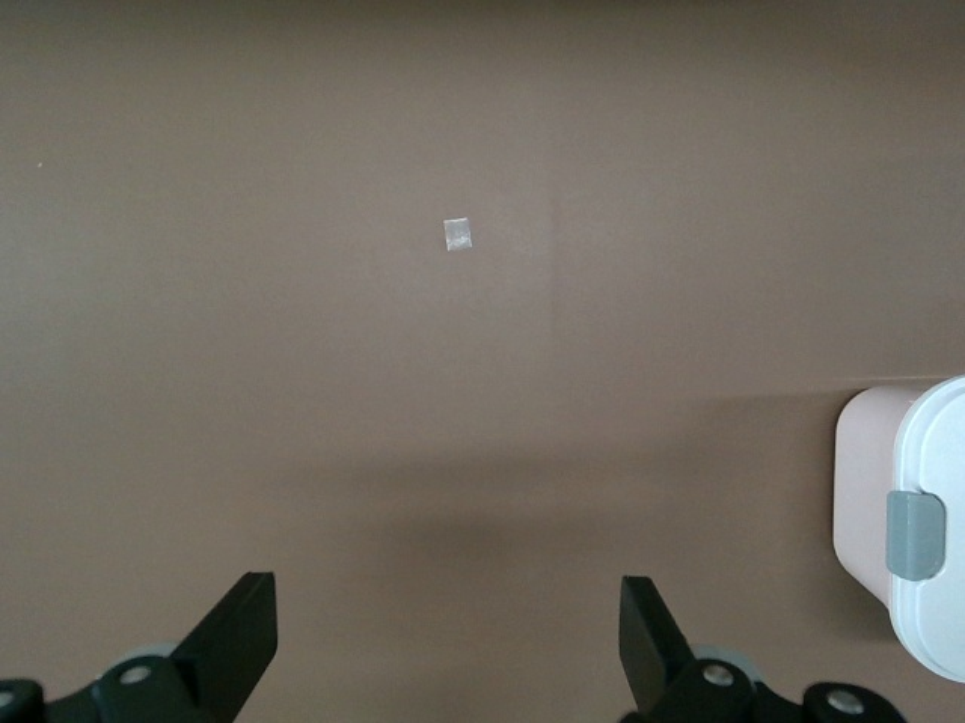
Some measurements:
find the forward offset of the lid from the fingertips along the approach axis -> 0.243 m
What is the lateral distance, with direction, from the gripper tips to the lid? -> Right: 0.321 m
